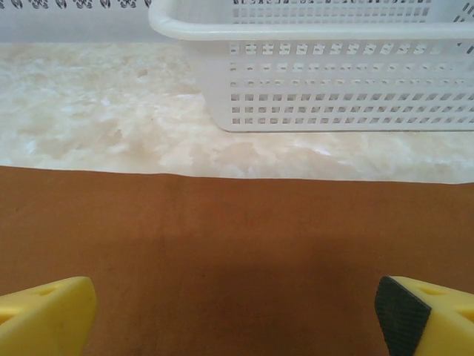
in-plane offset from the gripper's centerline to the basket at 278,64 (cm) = 2.9 to the right / 5.7 up
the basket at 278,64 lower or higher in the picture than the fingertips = higher
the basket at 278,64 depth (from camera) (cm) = 19.9
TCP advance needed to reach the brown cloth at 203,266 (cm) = 6.9
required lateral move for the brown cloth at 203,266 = left
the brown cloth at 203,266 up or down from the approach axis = down
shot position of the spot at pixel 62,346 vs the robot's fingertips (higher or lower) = lower
